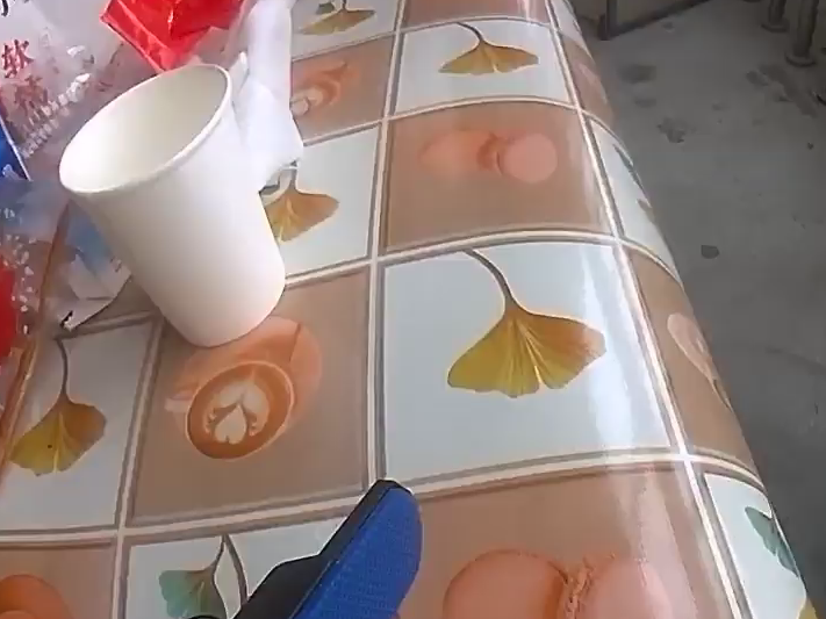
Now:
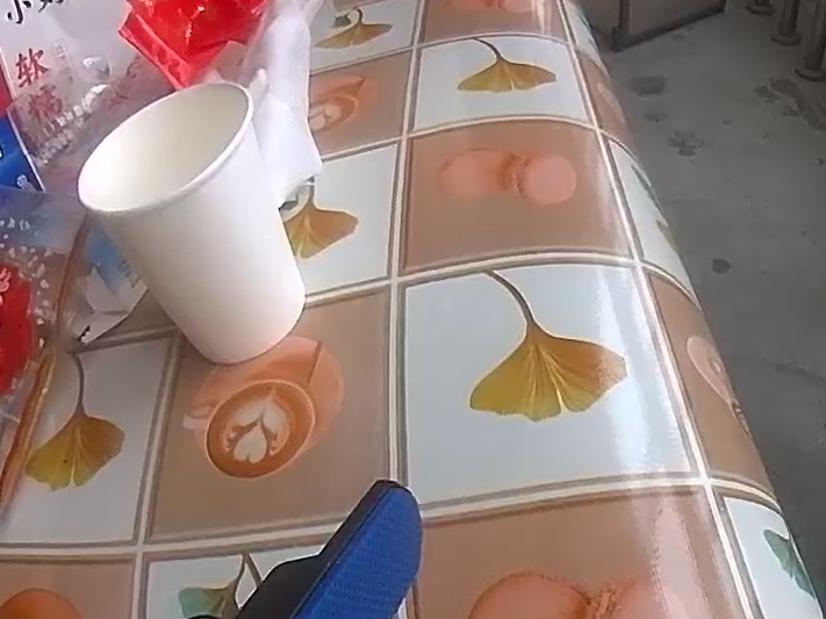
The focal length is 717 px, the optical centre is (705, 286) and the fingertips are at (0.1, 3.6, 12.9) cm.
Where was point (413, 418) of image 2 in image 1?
[390, 396]
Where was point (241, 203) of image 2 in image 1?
[221, 185]
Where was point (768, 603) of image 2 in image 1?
[749, 580]
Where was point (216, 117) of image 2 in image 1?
[195, 97]
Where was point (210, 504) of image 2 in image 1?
[191, 486]
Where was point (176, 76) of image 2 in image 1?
[157, 61]
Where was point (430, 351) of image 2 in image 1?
[408, 329]
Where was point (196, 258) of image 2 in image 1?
[178, 241]
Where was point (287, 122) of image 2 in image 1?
[268, 105]
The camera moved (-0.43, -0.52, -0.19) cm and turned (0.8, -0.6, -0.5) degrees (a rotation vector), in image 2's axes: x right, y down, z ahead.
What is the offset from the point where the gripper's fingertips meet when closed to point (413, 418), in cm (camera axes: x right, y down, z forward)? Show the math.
Match in image 1: (390, 396)
Lens distortion: too large to triangulate
Depth ≈ 21.5 cm
Right of the camera ≈ -9.4 cm
Down from the camera ≈ 4.3 cm
Offset = (right, down, depth) - fingertips = (-9.4, 4.3, 21.5) - (0.1, 3.6, 12.9) = (-9.5, 0.7, 8.6) cm
Is that point where the fingertips would close? no
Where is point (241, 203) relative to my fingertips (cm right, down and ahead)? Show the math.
Match in image 1: (221, 185)
Lens distortion: too large to triangulate
Depth ≈ 19.1 cm
Right of the camera ≈ -14.7 cm
Down from the camera ≈ -2.6 cm
Offset = (right, down, depth) - fingertips = (-14.7, -2.6, 19.1) - (0.1, 3.6, 12.9) = (-14.8, -6.2, 6.2) cm
Is that point where the fingertips would close? no
